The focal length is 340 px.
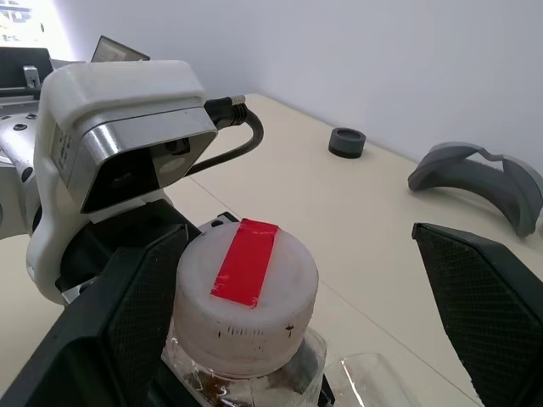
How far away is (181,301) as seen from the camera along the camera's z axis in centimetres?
8.8

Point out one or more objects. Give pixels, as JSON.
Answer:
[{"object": "wine glass", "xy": [369, 376]}]

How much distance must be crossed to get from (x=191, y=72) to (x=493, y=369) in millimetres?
112

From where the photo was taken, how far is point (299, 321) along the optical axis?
0.088 metres

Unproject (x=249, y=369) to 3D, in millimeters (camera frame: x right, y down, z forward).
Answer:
(-4, 44, 89)

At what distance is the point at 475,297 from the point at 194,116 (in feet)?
0.294

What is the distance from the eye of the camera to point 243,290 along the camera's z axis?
0.289 feet

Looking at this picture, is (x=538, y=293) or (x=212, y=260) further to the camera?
(x=212, y=260)

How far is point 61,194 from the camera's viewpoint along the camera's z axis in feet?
0.364

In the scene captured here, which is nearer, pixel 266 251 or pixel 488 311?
pixel 488 311

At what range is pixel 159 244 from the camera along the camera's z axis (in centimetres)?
7.9

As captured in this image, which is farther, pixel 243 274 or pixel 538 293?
pixel 243 274

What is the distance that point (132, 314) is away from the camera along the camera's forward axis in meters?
0.065

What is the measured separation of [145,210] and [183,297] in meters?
0.066

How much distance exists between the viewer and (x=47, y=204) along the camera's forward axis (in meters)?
0.115

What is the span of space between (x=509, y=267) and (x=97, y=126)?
10.2cm

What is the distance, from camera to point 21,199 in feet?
0.500

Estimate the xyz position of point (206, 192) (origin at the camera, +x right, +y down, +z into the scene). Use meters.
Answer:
(-0.080, -0.018, 0.459)
